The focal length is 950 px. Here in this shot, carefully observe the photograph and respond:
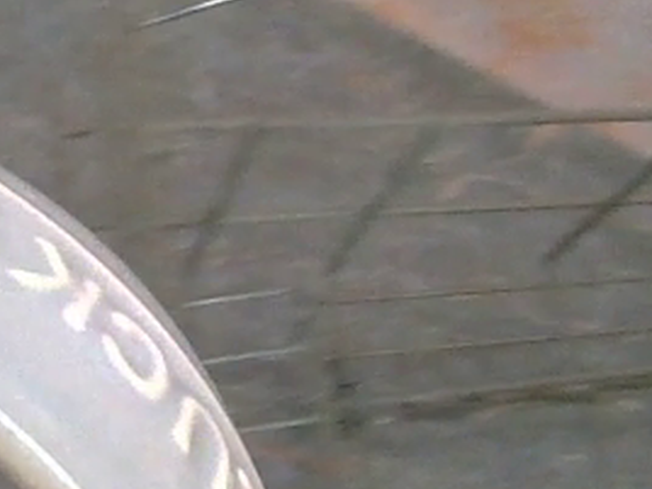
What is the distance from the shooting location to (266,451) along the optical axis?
41.3 cm

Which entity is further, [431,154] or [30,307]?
[431,154]

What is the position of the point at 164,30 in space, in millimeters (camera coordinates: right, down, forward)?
(-86, -113, 498)

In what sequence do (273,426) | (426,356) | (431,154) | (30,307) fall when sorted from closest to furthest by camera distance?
(30,307) → (273,426) → (426,356) → (431,154)

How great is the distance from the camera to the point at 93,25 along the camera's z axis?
48.6 centimetres

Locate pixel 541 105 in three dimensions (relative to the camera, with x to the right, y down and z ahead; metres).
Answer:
(0.121, -0.078, 0.548)

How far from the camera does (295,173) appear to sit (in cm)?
48.1

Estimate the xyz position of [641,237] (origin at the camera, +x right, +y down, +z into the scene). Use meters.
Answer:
(0.170, -0.004, 0.525)

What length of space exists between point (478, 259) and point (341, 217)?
7.3 centimetres

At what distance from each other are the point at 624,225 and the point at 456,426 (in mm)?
161

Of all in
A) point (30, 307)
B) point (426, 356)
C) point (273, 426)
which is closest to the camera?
point (30, 307)

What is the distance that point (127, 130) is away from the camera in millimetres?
464

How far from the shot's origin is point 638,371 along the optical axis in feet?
1.593

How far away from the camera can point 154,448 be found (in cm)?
6.5

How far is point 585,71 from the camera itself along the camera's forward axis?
0.537 m

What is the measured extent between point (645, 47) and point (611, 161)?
2.62 inches

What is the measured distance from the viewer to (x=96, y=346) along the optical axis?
6.6cm

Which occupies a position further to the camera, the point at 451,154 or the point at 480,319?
the point at 451,154

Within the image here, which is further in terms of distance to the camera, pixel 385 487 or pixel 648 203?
pixel 648 203

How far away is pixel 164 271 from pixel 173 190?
43 mm

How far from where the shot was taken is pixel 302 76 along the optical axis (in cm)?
50.9

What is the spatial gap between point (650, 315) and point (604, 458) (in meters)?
0.086

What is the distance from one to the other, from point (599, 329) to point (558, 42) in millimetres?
159
